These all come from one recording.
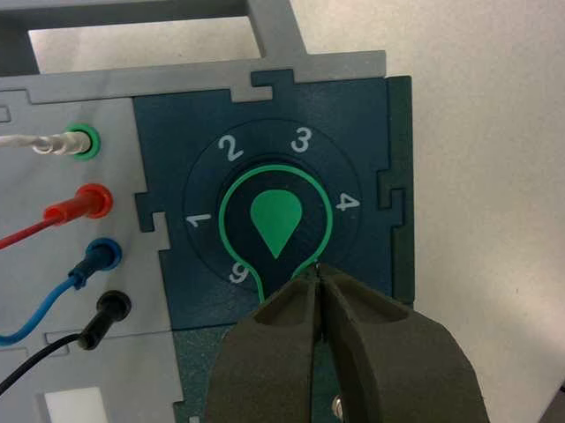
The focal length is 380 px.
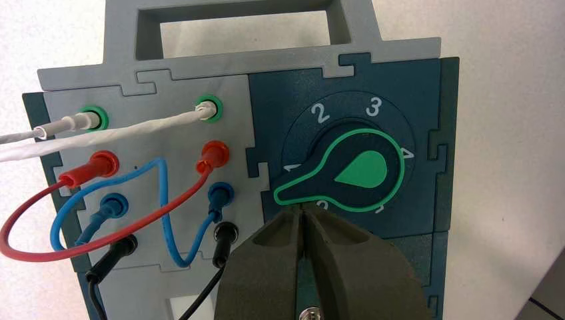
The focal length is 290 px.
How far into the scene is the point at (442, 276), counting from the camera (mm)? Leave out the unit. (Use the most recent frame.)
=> 184
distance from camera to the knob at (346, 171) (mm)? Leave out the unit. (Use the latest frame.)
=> 144
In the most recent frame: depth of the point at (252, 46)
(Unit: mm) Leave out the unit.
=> 228
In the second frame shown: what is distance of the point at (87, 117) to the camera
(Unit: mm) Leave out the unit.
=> 138
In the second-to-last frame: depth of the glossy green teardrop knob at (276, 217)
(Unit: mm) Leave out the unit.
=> 146
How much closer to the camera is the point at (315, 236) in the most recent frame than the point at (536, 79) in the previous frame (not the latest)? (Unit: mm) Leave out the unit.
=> 142
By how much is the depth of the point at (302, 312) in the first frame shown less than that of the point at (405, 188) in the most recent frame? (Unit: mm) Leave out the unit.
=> 69
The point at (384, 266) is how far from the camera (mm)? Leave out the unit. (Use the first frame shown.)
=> 170
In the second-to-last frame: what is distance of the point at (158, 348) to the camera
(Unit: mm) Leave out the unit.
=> 175
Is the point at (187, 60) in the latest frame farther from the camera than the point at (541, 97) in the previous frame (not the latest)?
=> No
